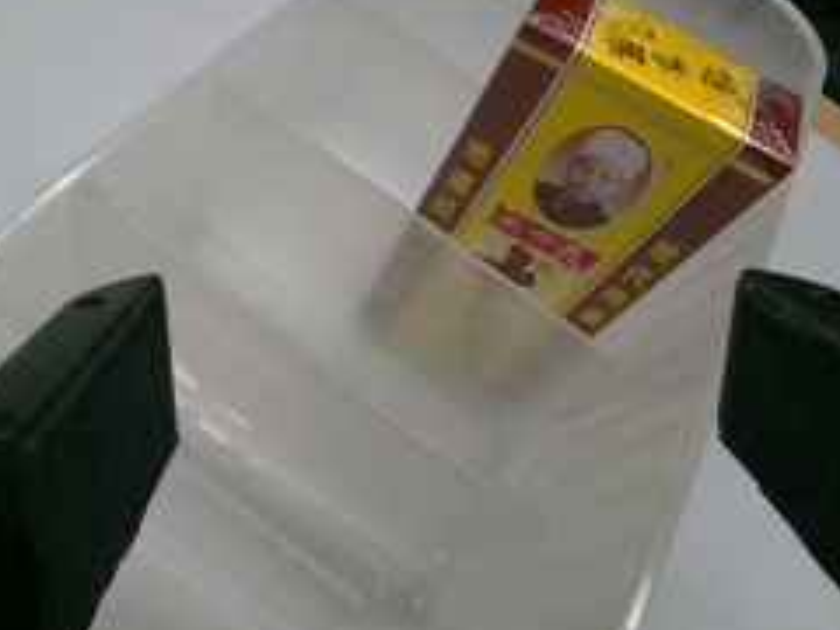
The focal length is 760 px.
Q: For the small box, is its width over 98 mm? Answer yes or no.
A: no
